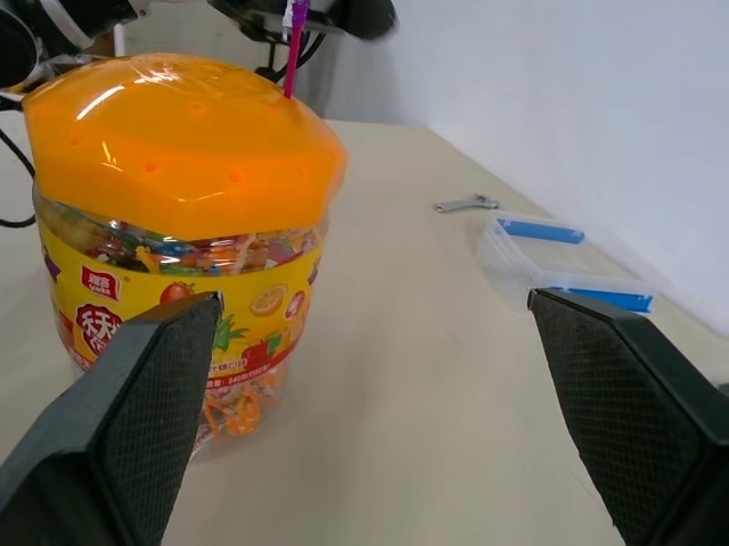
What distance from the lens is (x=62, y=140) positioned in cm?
14.9

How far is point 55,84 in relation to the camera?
16.3cm

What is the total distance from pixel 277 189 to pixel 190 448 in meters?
0.10

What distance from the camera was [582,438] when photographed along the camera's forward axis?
0.263ft

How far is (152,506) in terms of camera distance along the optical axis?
0.220ft

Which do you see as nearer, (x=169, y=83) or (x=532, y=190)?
(x=169, y=83)

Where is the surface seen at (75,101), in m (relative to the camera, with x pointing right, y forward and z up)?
(-0.099, 0.156, 0.060)

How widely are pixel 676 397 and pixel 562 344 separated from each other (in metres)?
0.03

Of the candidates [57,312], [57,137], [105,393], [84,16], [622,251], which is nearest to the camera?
[105,393]

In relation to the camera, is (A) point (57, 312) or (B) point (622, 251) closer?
(A) point (57, 312)

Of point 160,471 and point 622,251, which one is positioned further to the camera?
point 622,251

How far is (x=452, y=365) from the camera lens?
1.172ft

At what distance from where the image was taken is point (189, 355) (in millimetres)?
83

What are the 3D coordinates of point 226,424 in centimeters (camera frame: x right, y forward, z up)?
(-7.2, 24.3, -8.3)

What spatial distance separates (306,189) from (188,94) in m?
0.06

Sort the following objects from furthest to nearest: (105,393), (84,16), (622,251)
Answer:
(622,251), (84,16), (105,393)

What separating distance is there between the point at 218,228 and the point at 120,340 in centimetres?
9.1

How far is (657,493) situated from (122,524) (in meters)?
0.07

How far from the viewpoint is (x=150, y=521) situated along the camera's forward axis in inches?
2.63

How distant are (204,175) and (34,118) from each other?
64 mm

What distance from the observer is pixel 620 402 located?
6.9 centimetres

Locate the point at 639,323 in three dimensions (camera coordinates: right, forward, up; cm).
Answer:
(4.7, 7.4, -0.9)

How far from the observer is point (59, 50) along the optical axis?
0.945 feet
